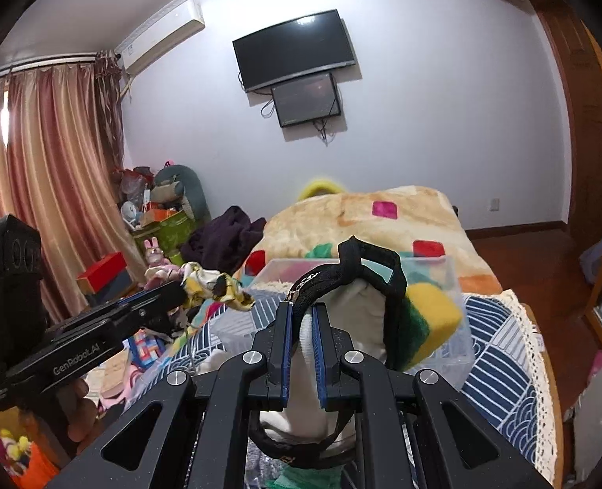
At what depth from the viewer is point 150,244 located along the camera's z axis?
1.050 m

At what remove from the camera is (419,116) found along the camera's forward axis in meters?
1.230

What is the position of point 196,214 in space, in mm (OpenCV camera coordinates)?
(-780, -231, 1700)

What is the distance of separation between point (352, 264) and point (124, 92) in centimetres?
261.3

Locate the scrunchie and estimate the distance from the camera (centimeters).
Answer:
(215,288), 16.9 centimeters

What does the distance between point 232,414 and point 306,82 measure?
1558 millimetres

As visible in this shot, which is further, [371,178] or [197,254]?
[371,178]

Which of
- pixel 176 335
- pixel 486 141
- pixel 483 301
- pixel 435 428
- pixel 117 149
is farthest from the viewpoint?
pixel 117 149

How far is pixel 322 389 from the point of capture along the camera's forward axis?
68mm

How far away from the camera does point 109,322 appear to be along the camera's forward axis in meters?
0.094

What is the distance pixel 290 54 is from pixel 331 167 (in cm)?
80.0

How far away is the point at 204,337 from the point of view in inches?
13.05

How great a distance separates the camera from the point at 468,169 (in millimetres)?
1288

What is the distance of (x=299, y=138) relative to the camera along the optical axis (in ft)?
4.832

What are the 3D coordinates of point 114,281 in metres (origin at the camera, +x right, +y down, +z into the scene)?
(-0.917, 0.171, 0.927)

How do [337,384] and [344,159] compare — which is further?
[344,159]

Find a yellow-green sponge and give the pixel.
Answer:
(432, 323)

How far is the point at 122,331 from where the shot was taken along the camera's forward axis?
0.326 feet
